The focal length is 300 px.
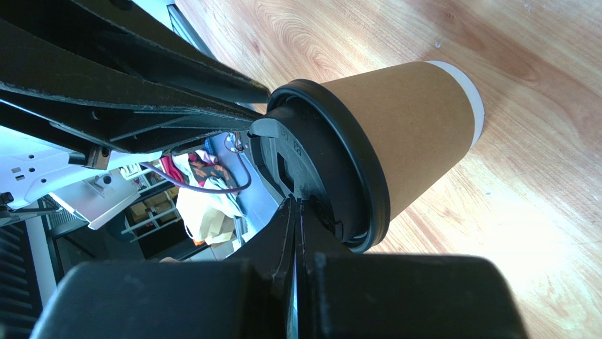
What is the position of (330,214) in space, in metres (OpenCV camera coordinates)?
(0.013, 0.018, 0.121)

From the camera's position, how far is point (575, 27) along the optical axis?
11.5 centimetres

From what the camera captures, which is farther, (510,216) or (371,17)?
(371,17)

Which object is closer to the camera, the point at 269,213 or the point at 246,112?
the point at 246,112

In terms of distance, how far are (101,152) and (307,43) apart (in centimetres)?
18.9

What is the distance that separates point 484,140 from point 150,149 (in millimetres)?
188

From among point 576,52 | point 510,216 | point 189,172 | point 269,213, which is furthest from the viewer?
point 189,172

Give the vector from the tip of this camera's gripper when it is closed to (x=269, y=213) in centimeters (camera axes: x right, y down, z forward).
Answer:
(-6.0, 8.0, 50.8)

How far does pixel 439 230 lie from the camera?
0.749 ft

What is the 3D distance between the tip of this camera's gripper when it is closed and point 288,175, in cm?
1.5

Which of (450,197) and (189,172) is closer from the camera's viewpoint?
(450,197)

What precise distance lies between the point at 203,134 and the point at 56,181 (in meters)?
0.370

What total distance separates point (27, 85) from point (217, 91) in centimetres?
8.2

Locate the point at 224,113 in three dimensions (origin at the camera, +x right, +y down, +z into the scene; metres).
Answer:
(-0.036, -0.027, 0.150)

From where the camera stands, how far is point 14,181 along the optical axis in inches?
15.25

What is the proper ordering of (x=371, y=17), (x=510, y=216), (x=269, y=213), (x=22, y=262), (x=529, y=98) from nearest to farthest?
1. (x=529, y=98)
2. (x=510, y=216)
3. (x=371, y=17)
4. (x=269, y=213)
5. (x=22, y=262)

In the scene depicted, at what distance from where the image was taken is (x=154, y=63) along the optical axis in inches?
5.79

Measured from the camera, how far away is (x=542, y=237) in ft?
0.527

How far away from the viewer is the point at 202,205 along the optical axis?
3.988ft

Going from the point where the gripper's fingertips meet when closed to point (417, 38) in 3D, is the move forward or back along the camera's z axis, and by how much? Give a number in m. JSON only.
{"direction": "forward", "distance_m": 0.025}

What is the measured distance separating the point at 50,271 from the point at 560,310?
493.4 centimetres

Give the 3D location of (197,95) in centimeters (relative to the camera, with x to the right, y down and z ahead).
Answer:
(-4.7, -3.4, 14.2)

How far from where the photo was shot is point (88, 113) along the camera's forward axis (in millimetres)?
140

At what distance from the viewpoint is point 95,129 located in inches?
5.70

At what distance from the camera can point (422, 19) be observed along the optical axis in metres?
0.166

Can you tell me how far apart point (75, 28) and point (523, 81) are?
7.87 inches

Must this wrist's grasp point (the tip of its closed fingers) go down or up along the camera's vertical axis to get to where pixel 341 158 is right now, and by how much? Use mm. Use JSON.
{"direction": "up", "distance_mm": 21}
